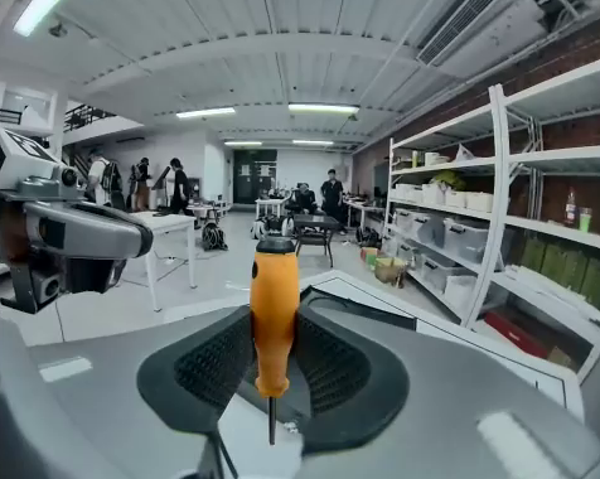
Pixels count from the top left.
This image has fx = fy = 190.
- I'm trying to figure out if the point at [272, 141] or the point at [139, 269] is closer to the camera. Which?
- The point at [139, 269]
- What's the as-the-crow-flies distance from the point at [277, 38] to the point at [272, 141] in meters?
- 3.32 m
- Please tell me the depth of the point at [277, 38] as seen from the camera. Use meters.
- 1.44 m
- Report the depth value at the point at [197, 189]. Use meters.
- 4.57 m
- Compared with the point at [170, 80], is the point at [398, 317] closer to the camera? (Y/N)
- Y
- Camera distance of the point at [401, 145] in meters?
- 2.56 m
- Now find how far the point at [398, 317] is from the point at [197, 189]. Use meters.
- 5.36 m
